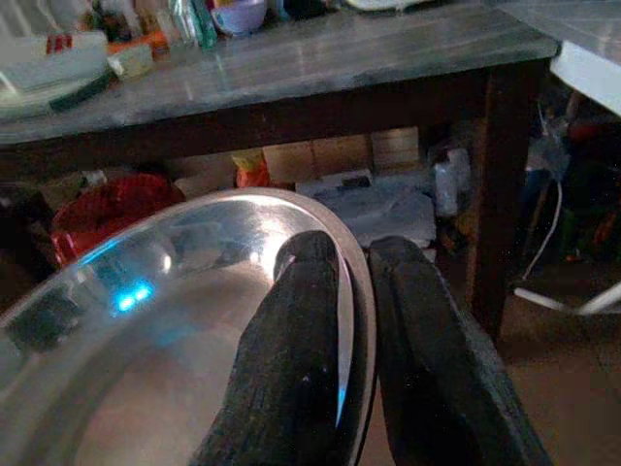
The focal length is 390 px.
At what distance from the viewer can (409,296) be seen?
7.2 cm

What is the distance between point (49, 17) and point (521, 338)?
157.5 cm

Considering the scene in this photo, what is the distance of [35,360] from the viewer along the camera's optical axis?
169 mm

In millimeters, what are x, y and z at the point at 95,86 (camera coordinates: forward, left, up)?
(740, 411, 270)

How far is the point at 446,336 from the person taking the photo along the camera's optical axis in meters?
0.064

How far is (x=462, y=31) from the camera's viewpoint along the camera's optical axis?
1.954 feet

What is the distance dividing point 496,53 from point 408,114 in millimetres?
128

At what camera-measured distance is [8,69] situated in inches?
29.67

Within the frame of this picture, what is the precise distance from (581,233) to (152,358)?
1135 mm

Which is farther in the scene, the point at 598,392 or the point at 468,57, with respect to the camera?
the point at 598,392

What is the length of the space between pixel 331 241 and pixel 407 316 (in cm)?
3.6

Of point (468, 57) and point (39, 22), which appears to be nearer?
point (468, 57)

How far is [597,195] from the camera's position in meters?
0.959

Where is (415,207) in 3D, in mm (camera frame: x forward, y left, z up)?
(1043, -278, 57)

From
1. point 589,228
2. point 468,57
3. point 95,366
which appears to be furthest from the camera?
point 589,228

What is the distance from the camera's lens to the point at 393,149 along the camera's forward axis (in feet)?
3.714

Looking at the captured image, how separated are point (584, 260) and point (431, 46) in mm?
852

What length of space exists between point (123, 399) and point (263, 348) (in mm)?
131

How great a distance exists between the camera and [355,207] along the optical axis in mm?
1067

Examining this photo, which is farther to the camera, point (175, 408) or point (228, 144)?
point (228, 144)

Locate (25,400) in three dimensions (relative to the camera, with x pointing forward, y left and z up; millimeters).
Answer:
(159, 117, -70)

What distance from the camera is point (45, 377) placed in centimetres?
16.7

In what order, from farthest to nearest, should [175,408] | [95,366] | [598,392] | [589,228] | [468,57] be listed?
[589,228] > [598,392] > [468,57] > [95,366] > [175,408]
